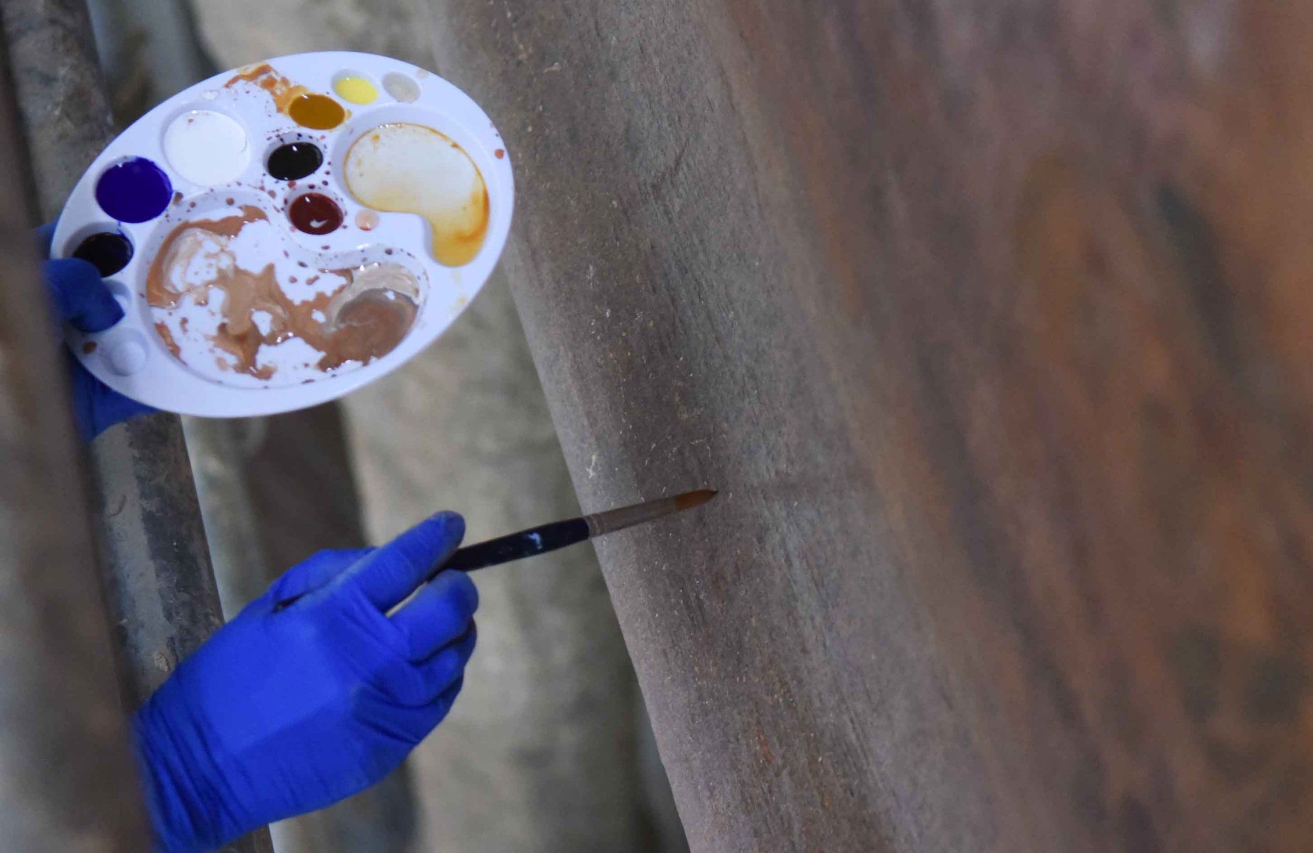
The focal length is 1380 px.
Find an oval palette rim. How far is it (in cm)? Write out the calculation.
Location: (437, 307)
Edges: (118, 390), (489, 118)
Span in pixels = √((489 - 118)² + (390 - 118)²) = 460 px
Real span ≈ 23.0 cm
Depth = focal length × real span / span in pixels = 1380 × 23.0 / 460 = 69.0 cm
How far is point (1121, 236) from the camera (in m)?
0.460
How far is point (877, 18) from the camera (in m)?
0.543
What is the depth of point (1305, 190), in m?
0.417
